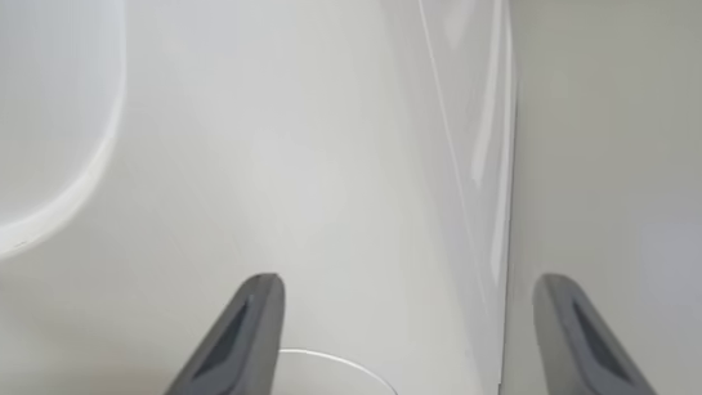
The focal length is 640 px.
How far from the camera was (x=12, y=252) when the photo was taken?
13.51 inches

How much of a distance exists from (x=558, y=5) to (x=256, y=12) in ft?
2.25

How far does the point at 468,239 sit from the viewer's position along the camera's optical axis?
0.29 metres

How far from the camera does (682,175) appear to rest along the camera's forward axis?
0.54m

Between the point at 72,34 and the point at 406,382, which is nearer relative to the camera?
the point at 72,34

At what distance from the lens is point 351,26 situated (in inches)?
7.85

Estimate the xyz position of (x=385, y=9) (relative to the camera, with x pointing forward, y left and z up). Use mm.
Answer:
(197, -11, 58)

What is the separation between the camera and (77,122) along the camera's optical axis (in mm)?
281

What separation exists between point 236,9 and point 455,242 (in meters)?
0.14

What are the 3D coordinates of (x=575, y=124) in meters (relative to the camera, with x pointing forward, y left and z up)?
(0.624, -0.224, 0.073)

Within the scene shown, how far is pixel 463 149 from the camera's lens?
289 mm

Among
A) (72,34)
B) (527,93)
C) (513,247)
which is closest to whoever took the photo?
(72,34)

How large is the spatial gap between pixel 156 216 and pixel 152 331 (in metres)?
0.11

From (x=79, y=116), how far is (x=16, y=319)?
0.602ft

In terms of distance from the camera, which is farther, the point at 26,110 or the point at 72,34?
the point at 26,110

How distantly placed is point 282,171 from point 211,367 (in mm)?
175

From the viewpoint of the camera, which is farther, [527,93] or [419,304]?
[527,93]

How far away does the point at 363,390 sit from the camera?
14.79 inches

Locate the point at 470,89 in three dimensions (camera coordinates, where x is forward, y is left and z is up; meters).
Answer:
(0.326, -0.062, 0.056)

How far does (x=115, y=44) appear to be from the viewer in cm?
23.6

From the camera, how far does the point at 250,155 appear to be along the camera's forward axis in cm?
25.0

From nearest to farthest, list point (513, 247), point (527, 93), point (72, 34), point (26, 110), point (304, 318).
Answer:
point (72, 34), point (26, 110), point (304, 318), point (513, 247), point (527, 93)

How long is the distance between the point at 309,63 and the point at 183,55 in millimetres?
45
